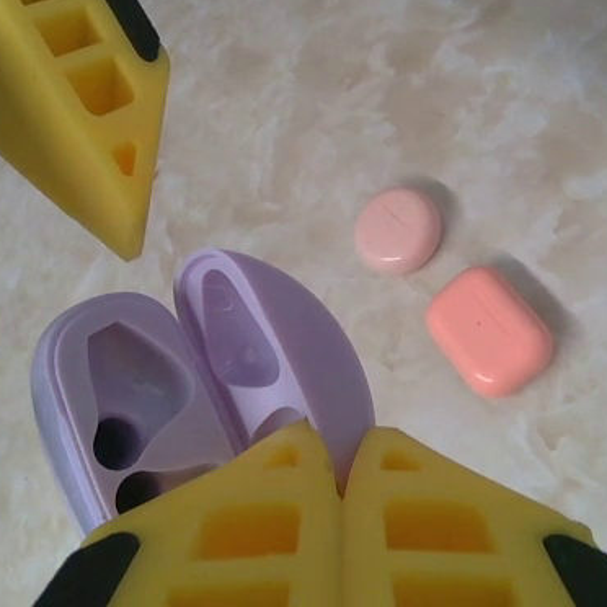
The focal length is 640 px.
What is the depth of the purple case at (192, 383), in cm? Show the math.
Physical size ~ 4.6 cm
Edge pixels: (37, 411), (355, 354)
Apparent size = sqrt((355 - 37)**2 + (411 - 354)**2) = 323 px
Depth = focal length * physical size / apparent size = 640 * 4.6 / 323 = 9.1 cm
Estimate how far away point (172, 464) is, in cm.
9.0
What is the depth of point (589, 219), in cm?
31.0
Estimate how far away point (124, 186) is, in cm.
11.6
